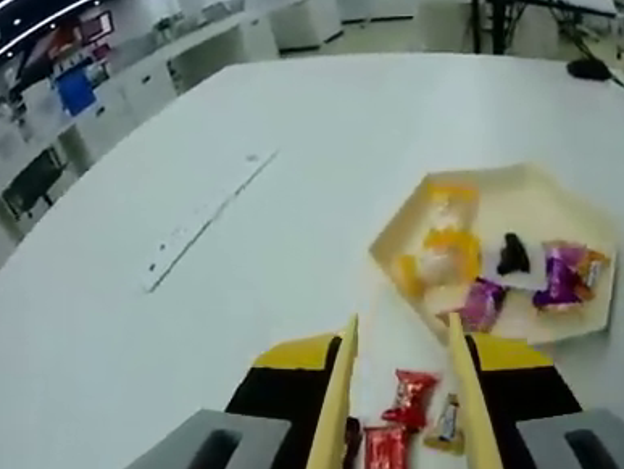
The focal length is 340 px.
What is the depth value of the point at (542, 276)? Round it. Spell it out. Nine inches
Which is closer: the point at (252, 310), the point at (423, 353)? The point at (423, 353)
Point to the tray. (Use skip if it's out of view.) (566, 323)
